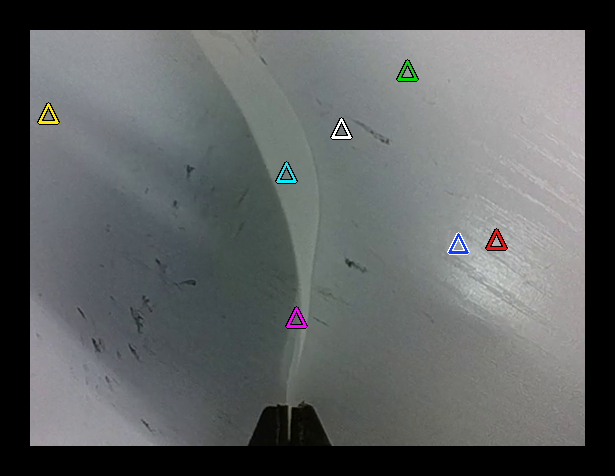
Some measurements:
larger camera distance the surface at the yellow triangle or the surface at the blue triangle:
surface at the yellow triangle
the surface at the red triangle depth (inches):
3
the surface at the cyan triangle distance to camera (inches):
4
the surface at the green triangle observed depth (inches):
3
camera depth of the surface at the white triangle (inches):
3
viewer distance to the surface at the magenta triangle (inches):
4
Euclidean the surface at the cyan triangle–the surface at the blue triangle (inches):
2
